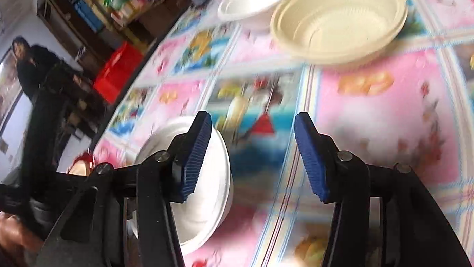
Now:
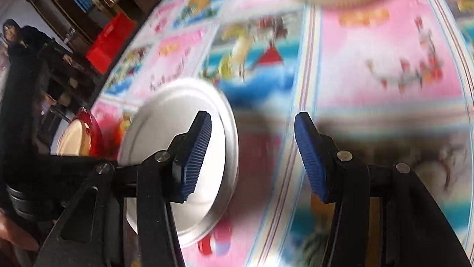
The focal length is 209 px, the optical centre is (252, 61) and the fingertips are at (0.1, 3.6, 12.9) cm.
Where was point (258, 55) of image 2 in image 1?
[252, 122]
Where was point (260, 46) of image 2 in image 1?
[254, 111]
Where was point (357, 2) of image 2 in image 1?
[358, 65]
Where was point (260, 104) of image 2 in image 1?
[251, 177]
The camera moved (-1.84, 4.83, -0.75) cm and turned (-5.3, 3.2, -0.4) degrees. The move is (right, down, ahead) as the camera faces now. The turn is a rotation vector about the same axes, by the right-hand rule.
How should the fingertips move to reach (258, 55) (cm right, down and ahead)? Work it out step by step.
Match in image 1: (252, 122)
Lens distortion: small
Without the rotation = (252, 122) rotated by (5.3, -3.2, 0.4) degrees = (240, 102)
Shift in y = 102 - 55 = 47 px
Pixels from centre = 102 - 61 = 41 px
Depth = (focal length * move down - pixels from centre * move ahead) / shift = (209 * 4.83 - 41 * (-0.75)) / 47 = (1009.47 - (-30.75)) / 47 = 1040.22 / 47 = 22.1 cm
Right of the camera = (x - centre x) * depth / focal length = (258 - 252) * 22.1 / 209 = 0.6 cm
Down from the camera = (y - centre y) * depth / focal length = (55 - 61) * 22.1 / 209 = -0.6 cm
Offset = (right, down, depth) - fingertips = (0.6, -0.6, 22.1) - (0.1, 3.6, 12.9) = (0.5, -4.2, 9.2) cm
Between the fingers? no
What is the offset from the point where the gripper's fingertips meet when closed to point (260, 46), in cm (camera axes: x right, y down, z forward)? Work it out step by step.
Match in image 1: (254, 111)
Lens distortion: small
Without the rotation = (254, 111) rotated by (5.3, -3.2, 0.4) degrees = (242, 91)
Shift in y = 91 - 46 = 45 px
Pixels from centre = 91 - 61 = 30 px
Depth = (focal length * move down - pixels from centre * move ahead) / shift = (209 * 4.83 - 30 * (-0.75)) / 45 = (1009.47 - (-22.5)) / 45 = 1031.97 / 45 = 22.9 cm
Right of the camera = (x - centre x) * depth / focal length = (260 - 252) * 22.9 / 209 = 0.9 cm
Down from the camera = (y - centre y) * depth / focal length = (46 - 61) * 22.9 / 209 = -1.6 cm
Offset = (right, down, depth) - fingertips = (0.9, -1.6, 22.9) - (0.1, 3.6, 12.9) = (0.8, -5.2, 10.0) cm
Between the fingers? no
